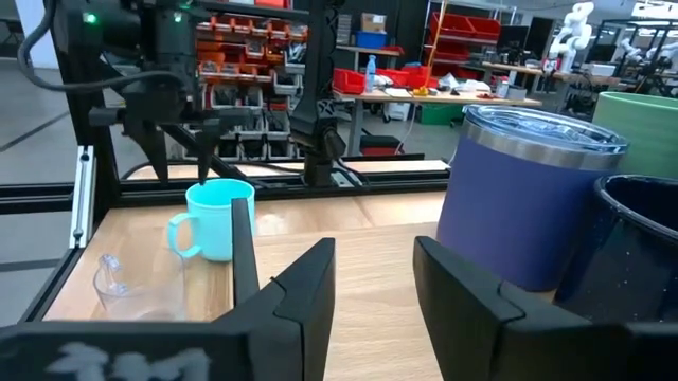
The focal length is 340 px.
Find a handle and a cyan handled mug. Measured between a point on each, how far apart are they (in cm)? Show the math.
Handle: pixel (186, 253), depth ≈ 44.1 cm
Cyan handled mug: pixel (210, 196), depth ≈ 47.1 cm
Gap in the image plane ≈ 7.6 cm
Depth gap = 47.1 - 44.1 = 3.0 cm
Straight-line distance = sqrt(gap in the image plane^2 + depth gap^2) = sqrt(7.6^2 + 3.0^2) = 8.2 cm
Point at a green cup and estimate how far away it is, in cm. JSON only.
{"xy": [639, 115], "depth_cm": 23.9}
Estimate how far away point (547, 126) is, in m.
0.232
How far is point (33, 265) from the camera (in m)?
1.619
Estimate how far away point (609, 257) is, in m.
0.161
